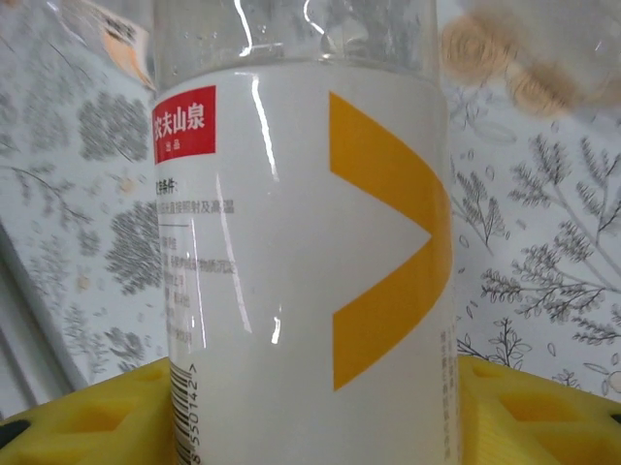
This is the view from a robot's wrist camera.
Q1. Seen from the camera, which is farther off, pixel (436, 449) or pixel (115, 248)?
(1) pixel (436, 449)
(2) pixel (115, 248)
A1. (2)

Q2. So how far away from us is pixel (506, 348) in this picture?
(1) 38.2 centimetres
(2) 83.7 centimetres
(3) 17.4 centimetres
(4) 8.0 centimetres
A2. (3)

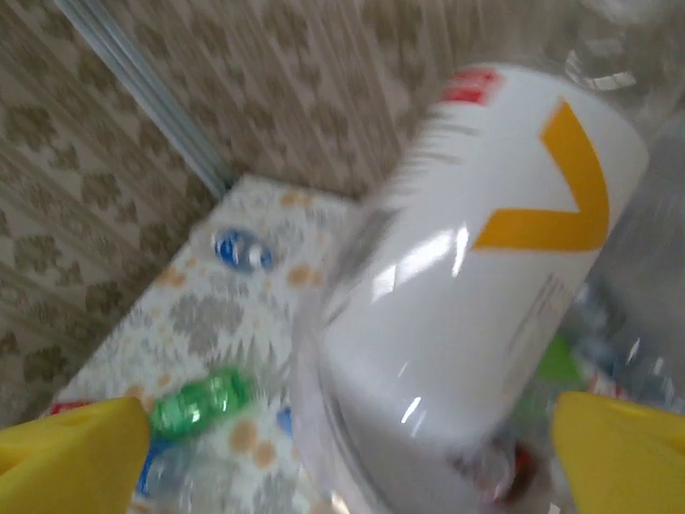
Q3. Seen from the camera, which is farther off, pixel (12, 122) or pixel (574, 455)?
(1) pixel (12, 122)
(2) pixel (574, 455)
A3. (1)

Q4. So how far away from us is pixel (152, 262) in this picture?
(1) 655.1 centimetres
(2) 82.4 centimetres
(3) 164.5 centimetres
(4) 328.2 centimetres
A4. (2)

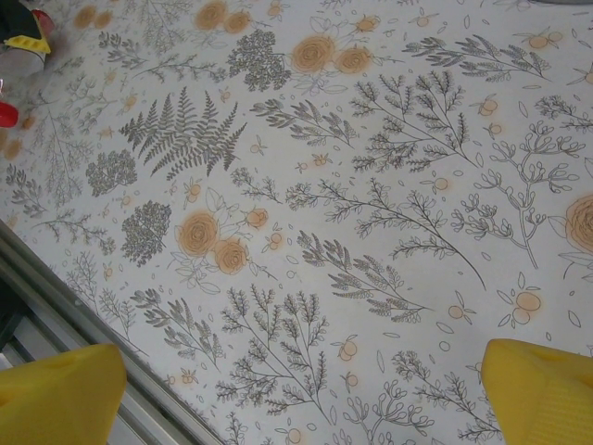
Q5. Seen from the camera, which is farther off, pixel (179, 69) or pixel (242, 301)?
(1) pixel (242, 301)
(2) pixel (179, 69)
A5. (2)

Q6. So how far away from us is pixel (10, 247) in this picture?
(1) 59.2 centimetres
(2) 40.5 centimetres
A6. (2)

